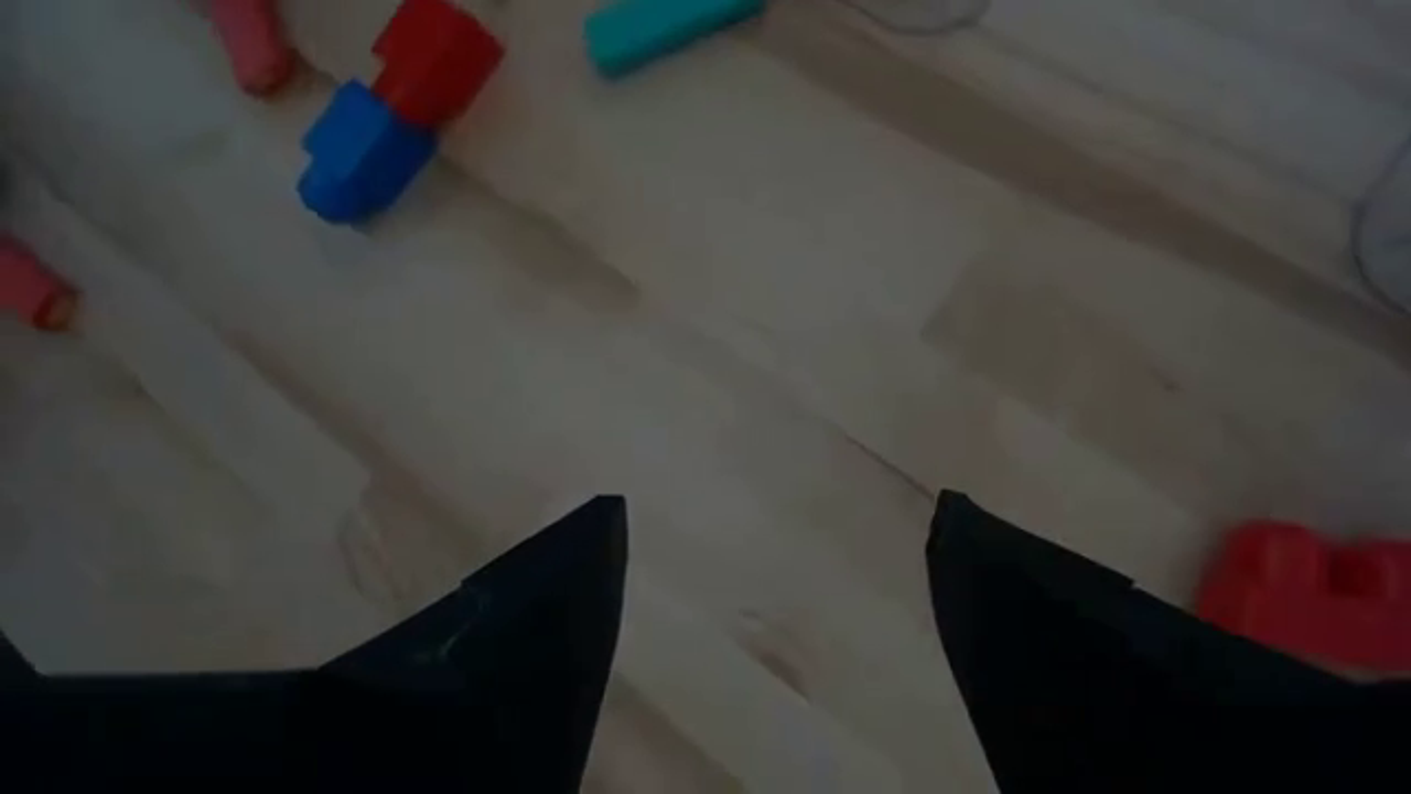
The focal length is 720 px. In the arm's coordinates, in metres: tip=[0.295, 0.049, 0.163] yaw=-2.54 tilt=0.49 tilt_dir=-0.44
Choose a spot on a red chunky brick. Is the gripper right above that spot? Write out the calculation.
Red chunky brick: pixel (1319, 596)
Going straight down, the gripper lands at: (859, 474)
Error right in the image ≈ 0.139 m
Error up in the image ≈ -0.035 m
Image right, in the arm's axes = (cos(yaw), sin(yaw)) = (cos(-2.54), sin(-2.54)) = (-0.824, -0.566)
Image up, in the arm's axes = (-sin(yaw), cos(yaw)) = (0.566, -0.824)
Move = error right × image right + error up × image up = 0.139 × (-0.824, -0.566) + (-0.035) × (0.566, -0.824) = (-0.134, -0.050) m
Goal = tip + move = (0.295, 0.049) + (-0.134, -0.050) = (0.161, -0.001) m
Distance to move = √((-0.134)² + (-0.050)²) = 0.143 m
Lined up (within 0.02 m)? 0.143 ≥ 0.02, so no
